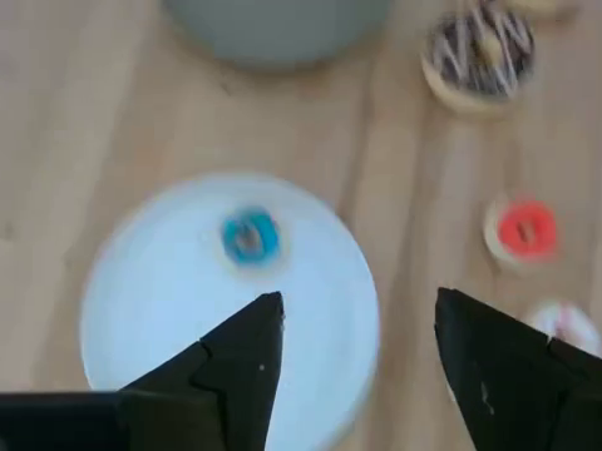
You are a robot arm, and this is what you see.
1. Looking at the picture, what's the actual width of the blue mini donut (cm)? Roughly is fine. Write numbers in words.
Four centimetres
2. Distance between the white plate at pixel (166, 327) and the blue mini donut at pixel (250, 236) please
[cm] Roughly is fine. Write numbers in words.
Nine centimetres
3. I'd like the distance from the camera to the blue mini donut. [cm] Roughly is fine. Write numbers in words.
Twenty-eight centimetres
